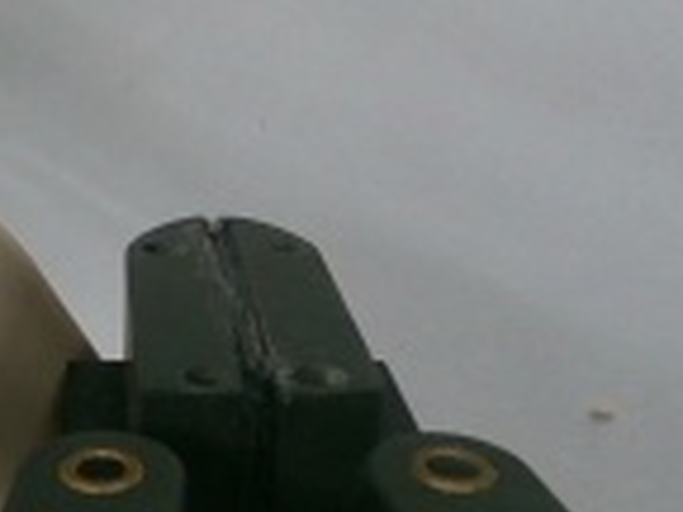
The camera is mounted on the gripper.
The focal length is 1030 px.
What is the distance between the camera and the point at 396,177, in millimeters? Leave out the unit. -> 171
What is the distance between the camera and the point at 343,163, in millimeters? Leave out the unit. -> 173
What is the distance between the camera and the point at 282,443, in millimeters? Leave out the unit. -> 74
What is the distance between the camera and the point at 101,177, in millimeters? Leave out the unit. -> 175
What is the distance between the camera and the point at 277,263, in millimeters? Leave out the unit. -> 90
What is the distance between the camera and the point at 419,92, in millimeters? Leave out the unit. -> 180
